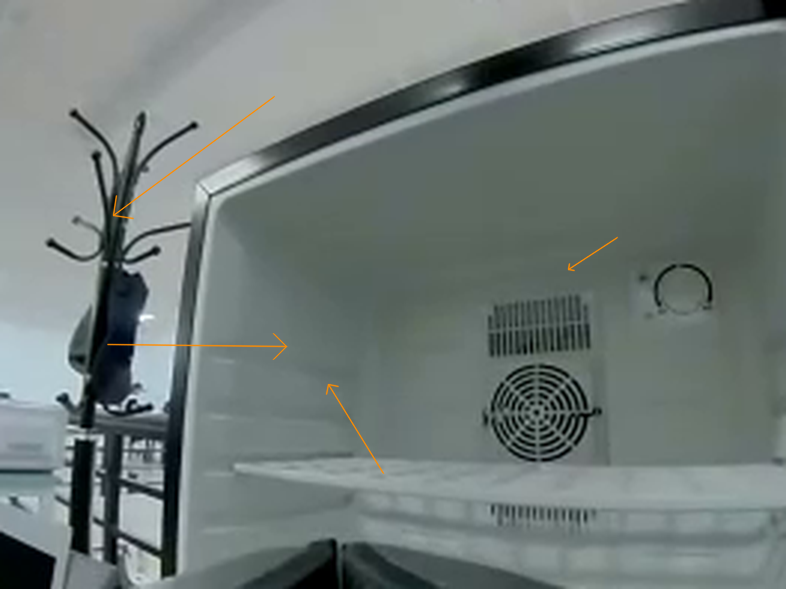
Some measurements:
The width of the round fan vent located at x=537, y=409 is 3.2 in.
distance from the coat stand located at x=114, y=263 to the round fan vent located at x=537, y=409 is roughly 36.8 in
